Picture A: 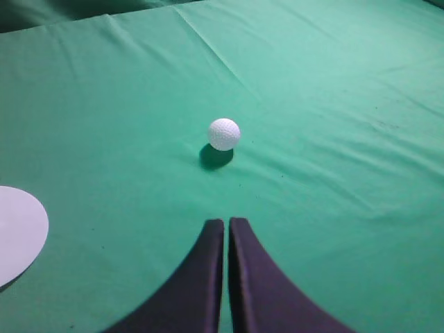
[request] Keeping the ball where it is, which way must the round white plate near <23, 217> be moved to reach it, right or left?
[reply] Right
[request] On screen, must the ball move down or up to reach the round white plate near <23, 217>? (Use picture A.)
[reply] Down
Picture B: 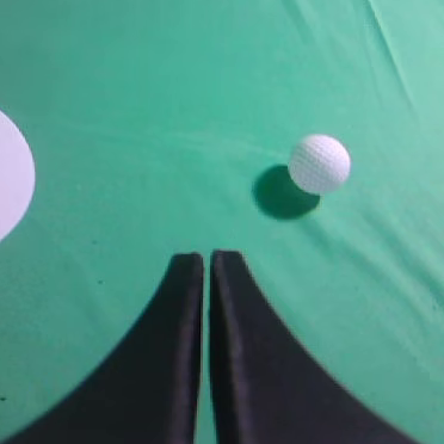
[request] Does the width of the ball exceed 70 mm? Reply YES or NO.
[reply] NO
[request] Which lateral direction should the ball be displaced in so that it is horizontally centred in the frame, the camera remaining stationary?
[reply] Left
